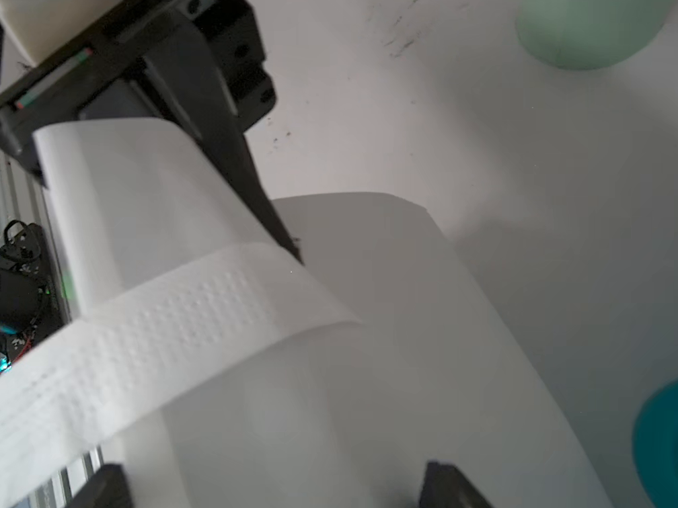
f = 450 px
The camera's distance to point (x=432, y=68) comes out to 434mm.
The camera is separated from point (x=96, y=433) by 77mm.
The actual distance between point (x=8, y=107) and point (x=413, y=498) is close to 159mm.
The camera is separated from point (x=413, y=498) by 99mm.
Of point (x=466, y=60) and point (x=8, y=107), nearest the camera position is point (x=8, y=107).
Comparing how far point (x=27, y=428) and point (x=270, y=205) are from the camera, the farther is point (x=270, y=205).
